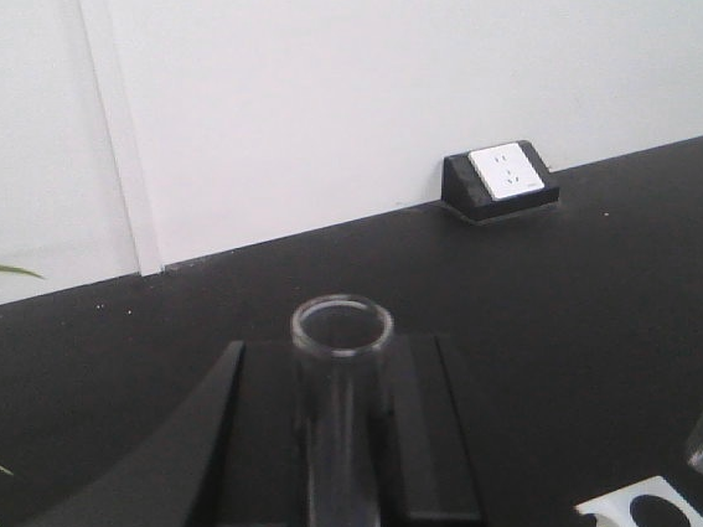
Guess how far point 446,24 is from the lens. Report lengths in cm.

78.9

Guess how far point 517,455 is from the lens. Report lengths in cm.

8.5

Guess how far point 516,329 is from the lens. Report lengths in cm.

64.9

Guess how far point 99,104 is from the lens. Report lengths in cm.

64.8

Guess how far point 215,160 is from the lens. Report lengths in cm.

73.7

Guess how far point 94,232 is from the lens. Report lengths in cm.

71.3

